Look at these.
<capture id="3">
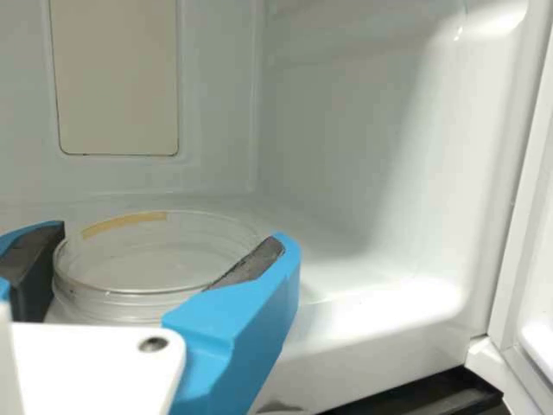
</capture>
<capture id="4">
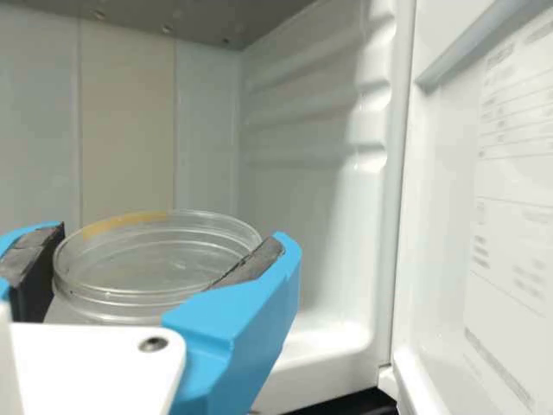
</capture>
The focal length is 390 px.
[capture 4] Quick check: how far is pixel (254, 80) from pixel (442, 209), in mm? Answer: Just about 314 mm.
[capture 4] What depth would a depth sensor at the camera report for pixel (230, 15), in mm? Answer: 411 mm or so.
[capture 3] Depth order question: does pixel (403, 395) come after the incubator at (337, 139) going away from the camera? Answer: no
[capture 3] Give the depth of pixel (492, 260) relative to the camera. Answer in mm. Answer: It's 192 mm away.
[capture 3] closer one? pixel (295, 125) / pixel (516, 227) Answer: The closer one is pixel (516, 227).
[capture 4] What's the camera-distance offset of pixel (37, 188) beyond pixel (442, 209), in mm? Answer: Roughly 181 mm farther from the camera.
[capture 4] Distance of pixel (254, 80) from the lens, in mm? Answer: Somewhere near 475 mm.
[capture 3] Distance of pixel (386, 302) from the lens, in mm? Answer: Approximately 197 mm.
